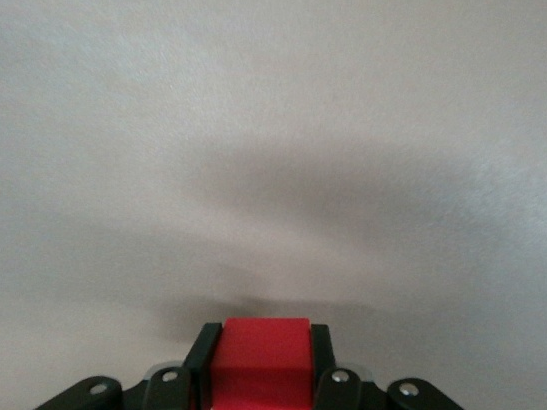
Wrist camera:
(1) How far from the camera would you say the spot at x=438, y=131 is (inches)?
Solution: 7 in.
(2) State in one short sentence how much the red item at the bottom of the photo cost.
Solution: I can't tell what the red item cost from a photo.
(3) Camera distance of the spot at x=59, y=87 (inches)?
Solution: 7 in.
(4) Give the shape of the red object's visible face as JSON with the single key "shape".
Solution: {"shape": "rectangle"}
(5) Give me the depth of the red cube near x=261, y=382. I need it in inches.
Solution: 5 in.
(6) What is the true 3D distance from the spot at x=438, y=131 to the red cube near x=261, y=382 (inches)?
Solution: 5 in.
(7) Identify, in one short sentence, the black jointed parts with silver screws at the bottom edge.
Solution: They are the fingers of a gripper.
